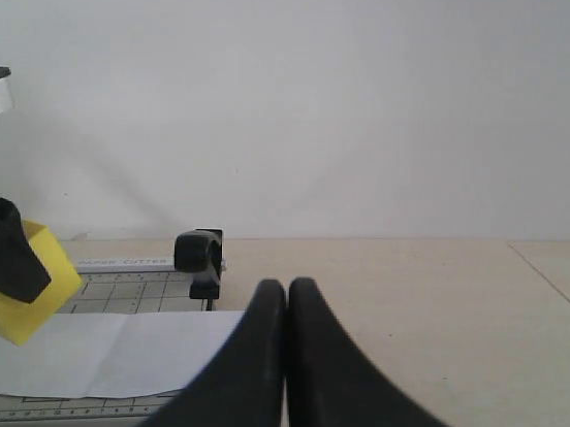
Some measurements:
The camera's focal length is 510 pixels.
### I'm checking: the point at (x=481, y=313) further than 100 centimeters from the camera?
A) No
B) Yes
A) No

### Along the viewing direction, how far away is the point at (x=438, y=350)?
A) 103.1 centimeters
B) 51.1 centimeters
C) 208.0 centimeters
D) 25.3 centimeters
B) 51.1 centimeters

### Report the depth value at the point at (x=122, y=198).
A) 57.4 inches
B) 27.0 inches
B) 27.0 inches

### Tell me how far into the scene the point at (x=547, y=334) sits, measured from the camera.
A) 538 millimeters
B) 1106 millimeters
A) 538 millimeters

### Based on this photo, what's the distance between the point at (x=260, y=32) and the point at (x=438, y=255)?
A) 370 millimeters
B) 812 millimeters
A) 370 millimeters

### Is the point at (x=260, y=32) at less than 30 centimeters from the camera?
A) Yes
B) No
B) No

